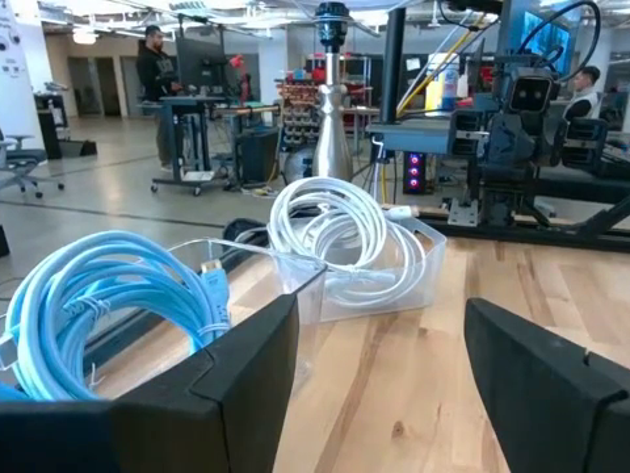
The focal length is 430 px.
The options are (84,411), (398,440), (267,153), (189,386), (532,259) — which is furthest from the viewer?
(267,153)

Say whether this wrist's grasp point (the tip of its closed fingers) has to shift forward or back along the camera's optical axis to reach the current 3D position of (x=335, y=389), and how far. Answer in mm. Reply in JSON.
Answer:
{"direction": "forward", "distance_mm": 228}

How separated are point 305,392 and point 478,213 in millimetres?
481

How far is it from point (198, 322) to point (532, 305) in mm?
342

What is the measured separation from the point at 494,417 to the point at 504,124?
514mm

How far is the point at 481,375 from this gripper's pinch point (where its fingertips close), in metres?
0.028

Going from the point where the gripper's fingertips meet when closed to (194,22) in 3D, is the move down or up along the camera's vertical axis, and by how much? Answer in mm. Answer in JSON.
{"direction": "up", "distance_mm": 2130}

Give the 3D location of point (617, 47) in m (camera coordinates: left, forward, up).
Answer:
(-2.619, 3.490, 1.633)

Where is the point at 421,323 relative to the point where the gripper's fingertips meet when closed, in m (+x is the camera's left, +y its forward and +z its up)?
(-0.090, 0.310, -0.067)

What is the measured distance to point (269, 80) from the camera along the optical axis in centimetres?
424.7

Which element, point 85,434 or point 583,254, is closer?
point 85,434

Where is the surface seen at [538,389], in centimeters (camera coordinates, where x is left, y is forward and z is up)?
(-3.9, 7.0, -2.6)

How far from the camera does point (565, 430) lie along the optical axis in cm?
6.3

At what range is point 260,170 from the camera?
387.9cm

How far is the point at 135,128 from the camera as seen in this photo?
5.088m

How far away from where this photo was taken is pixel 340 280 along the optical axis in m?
0.463

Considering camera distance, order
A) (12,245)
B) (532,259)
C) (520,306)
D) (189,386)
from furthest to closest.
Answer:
1. (12,245)
2. (532,259)
3. (520,306)
4. (189,386)

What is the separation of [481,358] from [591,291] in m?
0.467

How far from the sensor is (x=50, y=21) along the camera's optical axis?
15.818 ft

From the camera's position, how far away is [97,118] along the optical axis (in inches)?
207.41

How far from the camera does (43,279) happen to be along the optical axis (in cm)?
25.2

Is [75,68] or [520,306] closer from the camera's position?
[520,306]

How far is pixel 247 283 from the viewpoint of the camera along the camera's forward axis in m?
0.517

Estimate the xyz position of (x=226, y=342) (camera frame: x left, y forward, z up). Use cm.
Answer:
(1.6, 8.0, -2.0)

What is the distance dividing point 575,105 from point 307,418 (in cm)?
50.4

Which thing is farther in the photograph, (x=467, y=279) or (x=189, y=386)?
(x=467, y=279)

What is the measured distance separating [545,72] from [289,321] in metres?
0.533
